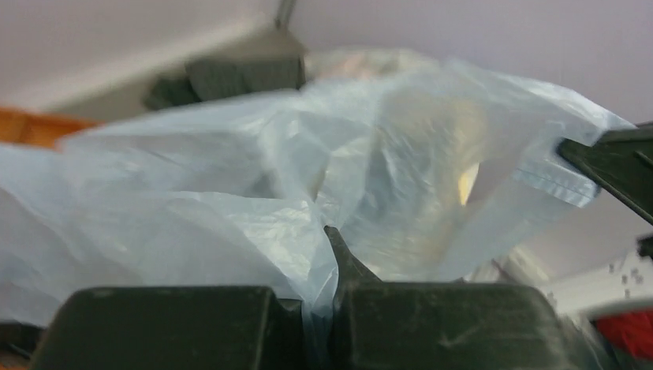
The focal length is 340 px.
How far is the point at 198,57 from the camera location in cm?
64.4

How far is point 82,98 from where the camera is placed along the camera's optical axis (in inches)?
23.28

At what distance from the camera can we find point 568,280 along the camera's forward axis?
0.489 m

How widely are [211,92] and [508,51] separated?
1.814 ft

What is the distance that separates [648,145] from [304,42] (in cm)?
84.1

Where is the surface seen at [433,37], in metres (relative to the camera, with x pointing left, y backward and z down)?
(-0.218, -0.694, -0.301)

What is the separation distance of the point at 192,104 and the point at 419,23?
0.478m

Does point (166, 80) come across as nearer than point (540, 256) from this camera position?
Yes

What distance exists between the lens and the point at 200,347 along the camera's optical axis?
0.030 metres

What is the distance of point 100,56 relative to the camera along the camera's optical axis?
23.42 inches

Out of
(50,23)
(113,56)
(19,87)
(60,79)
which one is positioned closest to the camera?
(50,23)

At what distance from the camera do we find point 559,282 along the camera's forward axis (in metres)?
0.495

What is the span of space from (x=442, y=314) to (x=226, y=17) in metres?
0.854

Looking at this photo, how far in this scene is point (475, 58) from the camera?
2.179ft

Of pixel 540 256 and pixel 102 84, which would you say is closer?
pixel 102 84

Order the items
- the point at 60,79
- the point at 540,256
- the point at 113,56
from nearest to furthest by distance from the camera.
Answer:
the point at 60,79 → the point at 113,56 → the point at 540,256

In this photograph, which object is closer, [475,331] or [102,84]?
[475,331]

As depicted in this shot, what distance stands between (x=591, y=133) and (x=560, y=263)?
0.733 metres

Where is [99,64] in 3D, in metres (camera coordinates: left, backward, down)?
(0.405, -0.603, -0.216)

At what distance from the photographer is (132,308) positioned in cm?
3.3

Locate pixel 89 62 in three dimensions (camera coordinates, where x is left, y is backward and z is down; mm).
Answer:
(413, -588, -213)

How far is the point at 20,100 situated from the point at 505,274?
984mm

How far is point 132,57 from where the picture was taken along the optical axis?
645 millimetres
